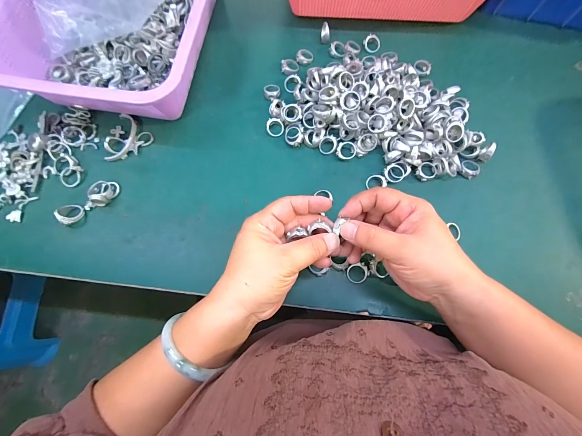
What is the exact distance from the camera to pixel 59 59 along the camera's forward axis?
0.348 meters

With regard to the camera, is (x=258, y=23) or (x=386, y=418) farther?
(x=258, y=23)

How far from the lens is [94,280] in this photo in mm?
298

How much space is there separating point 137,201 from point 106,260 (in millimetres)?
72

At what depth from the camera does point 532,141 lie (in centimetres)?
34.0

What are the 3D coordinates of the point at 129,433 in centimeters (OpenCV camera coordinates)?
(-11.9, 16.0, 20.3)

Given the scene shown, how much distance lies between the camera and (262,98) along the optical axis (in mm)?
355

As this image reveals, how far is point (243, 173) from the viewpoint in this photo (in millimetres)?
330

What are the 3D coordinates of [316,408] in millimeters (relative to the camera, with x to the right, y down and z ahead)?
(15, 112, 161)

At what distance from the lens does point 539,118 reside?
35.2 cm

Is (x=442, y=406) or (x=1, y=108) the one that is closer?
(x=442, y=406)

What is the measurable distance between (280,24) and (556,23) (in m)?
0.378

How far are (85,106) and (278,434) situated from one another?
1.316 ft

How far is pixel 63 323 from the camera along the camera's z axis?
3.057ft

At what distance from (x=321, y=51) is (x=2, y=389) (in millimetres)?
1355

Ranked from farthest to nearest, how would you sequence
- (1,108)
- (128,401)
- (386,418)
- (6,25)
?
(1,108), (6,25), (128,401), (386,418)

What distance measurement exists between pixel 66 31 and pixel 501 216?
56.8 cm

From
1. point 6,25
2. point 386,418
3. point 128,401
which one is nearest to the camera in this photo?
point 386,418

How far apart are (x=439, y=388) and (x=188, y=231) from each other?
266 mm

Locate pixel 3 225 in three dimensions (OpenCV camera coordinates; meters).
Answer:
(-0.321, 0.009, 0.307)

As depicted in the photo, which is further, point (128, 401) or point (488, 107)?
point (488, 107)

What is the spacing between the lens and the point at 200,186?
1.057 ft

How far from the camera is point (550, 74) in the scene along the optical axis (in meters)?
0.365
